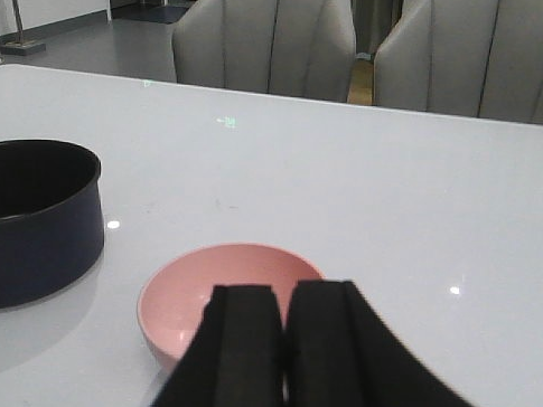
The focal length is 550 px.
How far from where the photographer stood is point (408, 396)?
77mm

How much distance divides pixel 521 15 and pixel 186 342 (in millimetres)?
1120

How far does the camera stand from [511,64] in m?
1.217

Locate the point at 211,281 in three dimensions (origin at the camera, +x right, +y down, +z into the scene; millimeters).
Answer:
(-49, 62, 446)

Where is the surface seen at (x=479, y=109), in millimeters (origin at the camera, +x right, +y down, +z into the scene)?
(484, -220, 1279)

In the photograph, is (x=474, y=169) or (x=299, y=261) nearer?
(x=299, y=261)

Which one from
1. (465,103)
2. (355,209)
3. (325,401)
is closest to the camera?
(325,401)

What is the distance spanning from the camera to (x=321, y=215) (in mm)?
608

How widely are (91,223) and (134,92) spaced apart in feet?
1.785

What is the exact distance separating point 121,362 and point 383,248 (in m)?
0.270

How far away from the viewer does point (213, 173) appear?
69.5 centimetres

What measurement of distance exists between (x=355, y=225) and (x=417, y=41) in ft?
2.580

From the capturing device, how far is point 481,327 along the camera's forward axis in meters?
0.454

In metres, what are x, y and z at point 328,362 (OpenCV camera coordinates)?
(0.009, 0.025, 0.090)

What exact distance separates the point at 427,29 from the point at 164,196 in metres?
0.857

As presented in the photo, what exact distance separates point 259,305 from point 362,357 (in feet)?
0.075

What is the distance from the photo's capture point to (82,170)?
21.58 inches

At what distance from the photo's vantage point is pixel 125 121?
86.0 centimetres

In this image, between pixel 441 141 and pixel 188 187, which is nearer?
pixel 188 187

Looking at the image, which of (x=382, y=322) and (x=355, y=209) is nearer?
(x=382, y=322)

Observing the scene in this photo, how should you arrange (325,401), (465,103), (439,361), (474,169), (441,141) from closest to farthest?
(325,401) → (439,361) → (474,169) → (441,141) → (465,103)

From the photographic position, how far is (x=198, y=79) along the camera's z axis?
142.9 centimetres

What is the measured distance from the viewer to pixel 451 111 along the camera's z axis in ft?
4.235
